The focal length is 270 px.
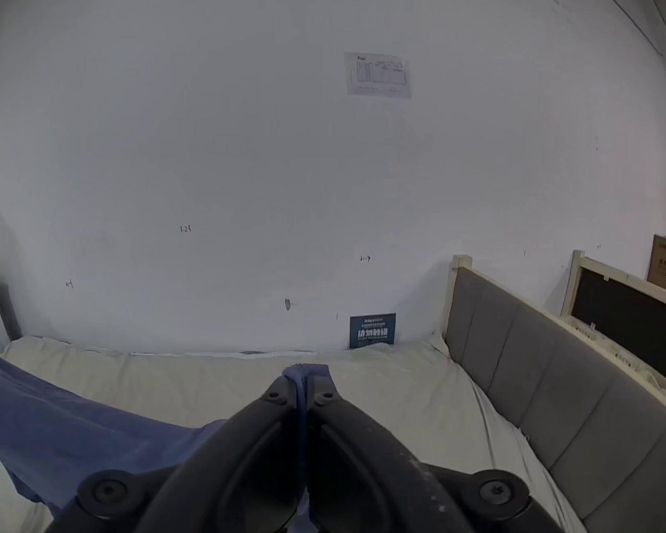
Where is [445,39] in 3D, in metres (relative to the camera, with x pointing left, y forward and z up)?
(-0.447, 0.739, 0.842)

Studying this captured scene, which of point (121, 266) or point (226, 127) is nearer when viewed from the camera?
point (226, 127)

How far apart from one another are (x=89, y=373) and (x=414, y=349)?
1182 millimetres

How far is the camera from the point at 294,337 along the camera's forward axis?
3.193 ft

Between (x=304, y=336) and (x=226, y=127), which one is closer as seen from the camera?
(x=226, y=127)

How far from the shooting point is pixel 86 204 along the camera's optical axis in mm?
732

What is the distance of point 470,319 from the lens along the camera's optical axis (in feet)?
2.551

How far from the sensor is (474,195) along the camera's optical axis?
916 millimetres

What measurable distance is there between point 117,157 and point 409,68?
1081 mm

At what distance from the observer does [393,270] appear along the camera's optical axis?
950mm

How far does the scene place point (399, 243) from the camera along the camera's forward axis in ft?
3.041

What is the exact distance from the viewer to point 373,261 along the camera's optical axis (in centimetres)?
93.4

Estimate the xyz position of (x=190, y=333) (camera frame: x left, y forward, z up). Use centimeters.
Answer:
(53.6, 91.9, -25.7)

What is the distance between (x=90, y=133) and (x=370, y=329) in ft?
4.339

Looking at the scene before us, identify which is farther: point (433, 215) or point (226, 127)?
point (433, 215)

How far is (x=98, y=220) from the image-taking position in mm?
758

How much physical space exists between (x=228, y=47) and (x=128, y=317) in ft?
3.522

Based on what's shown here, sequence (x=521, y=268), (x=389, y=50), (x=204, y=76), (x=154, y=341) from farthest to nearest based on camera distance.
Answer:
(x=521, y=268) → (x=154, y=341) → (x=389, y=50) → (x=204, y=76)

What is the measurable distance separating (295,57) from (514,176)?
93.0 cm

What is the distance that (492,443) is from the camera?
18.67 inches

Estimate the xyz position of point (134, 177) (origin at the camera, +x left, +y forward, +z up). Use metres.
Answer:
(0.684, 0.744, 0.311)

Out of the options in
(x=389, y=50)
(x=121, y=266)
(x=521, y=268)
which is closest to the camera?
(x=389, y=50)

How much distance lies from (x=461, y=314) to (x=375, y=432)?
2.867 ft
